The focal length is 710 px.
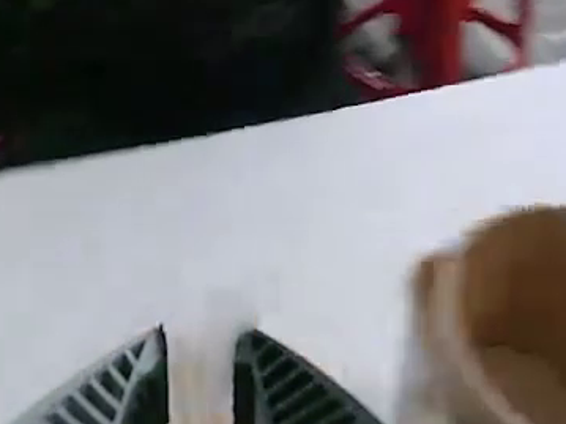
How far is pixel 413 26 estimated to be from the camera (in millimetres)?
1315

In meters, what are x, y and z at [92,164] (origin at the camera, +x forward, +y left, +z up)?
(0.472, 0.129, 0.032)

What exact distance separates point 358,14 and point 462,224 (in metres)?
1.169

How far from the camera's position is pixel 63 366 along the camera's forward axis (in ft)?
1.251

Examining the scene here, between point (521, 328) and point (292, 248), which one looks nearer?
point (521, 328)

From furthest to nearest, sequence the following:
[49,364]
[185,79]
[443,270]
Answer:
[185,79] > [49,364] > [443,270]

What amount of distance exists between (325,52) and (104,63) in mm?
250

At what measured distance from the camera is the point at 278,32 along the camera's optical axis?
0.805m

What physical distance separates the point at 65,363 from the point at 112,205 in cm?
11.1

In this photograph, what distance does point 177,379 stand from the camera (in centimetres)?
37.8

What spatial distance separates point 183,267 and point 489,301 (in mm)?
218

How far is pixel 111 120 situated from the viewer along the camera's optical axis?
0.827 meters

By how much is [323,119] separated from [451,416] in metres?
0.314

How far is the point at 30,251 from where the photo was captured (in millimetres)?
428

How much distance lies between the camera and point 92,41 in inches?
29.21

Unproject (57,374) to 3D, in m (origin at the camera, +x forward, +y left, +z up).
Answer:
(0.378, 0.123, -0.089)

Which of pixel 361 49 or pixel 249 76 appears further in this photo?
pixel 361 49

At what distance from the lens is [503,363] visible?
0.261m

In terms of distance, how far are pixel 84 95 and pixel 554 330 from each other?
0.661 meters

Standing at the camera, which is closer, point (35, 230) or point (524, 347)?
point (524, 347)

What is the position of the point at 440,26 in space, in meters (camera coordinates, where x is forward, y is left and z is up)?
(1.235, -0.263, 0.313)

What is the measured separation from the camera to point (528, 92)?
0.509 metres

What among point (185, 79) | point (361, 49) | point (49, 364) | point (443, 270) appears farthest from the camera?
point (361, 49)
